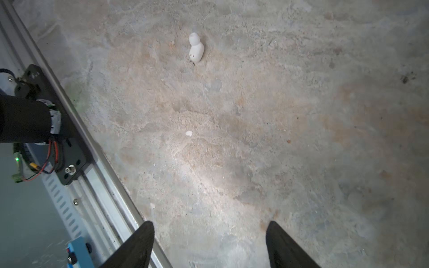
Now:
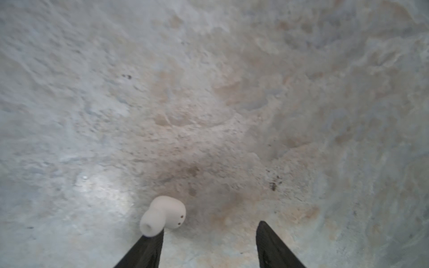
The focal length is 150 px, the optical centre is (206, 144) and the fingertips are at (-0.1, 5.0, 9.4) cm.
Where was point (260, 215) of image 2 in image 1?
[383, 100]
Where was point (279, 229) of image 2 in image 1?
[400, 121]
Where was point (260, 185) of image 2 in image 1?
[391, 75]
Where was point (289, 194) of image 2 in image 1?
[422, 91]
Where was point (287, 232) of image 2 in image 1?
[409, 128]
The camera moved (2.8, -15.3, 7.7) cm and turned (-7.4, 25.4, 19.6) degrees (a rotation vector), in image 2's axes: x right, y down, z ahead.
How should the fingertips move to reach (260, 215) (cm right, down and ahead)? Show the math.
Match in image 1: (383, 100)
Lens distortion: small
Without the rotation = (383, 100) rotated by (7.4, -25.4, -19.6) degrees = (260, 59)
Parallax in y = 59 - 215 = -156 px
Pixels from centre = 59 - 144 = -85 px
Depth = (focal length · move down - pixels from centre · move ahead) / parallax = (150 · (-15.3) - (-85) · 7.7) / (-156) = (-2295 - (-654.5)) / (-156) = -1640.5 / (-156) = 10.5 cm
Right of the camera ≈ 3.8 cm
Down from the camera ≈ 4.6 cm
From the fingertips = (right, down, depth) - fingertips = (3.8, 4.6, 10.5) - (-0.1, 5.0, 9.4) = (3.9, -0.4, 1.1) cm
If I closed now, would that point be between the fingertips? maybe
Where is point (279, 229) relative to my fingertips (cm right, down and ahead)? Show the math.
Match in image 1: (400, 121)
Lens distortion: small
Without the rotation = (400, 121) rotated by (7.4, -25.4, -19.6) degrees = (272, 74)
Parallax in y = 74 - 229 = -155 px
Pixels from centre = 74 - 144 = -70 px
Depth = (focal length · move down - pixels from centre · move ahead) / parallax = (150 · (-15.3) - (-70) · 7.7) / (-155) = (-2295 - (-539)) / (-155) = -1756 / (-155) = 11.3 cm
Right of the camera ≈ 5.5 cm
Down from the camera ≈ 5.9 cm
From the fingertips = (right, down, depth) - fingertips = (5.5, 5.9, 11.3) - (-0.1, 5.0, 9.4) = (5.6, 0.9, 1.9) cm
If I closed now, would that point be between the fingertips? no
